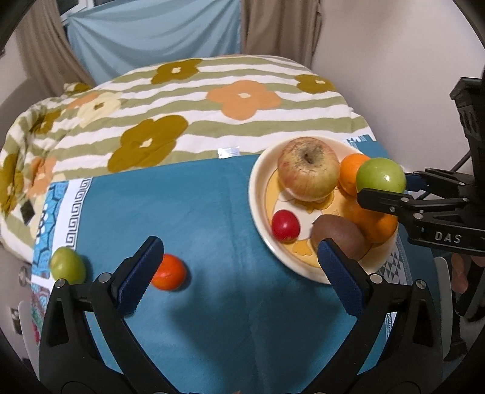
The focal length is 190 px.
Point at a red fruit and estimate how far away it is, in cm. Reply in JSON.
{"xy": [285, 225], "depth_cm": 17.5}
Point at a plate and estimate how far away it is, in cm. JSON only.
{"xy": [268, 197], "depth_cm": 21.8}
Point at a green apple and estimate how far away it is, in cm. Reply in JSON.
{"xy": [379, 173], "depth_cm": 13.1}
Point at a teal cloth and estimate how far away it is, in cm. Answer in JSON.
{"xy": [250, 326], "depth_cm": 14.5}
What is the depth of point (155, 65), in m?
0.87
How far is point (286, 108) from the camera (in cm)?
64.8
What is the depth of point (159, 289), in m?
0.16
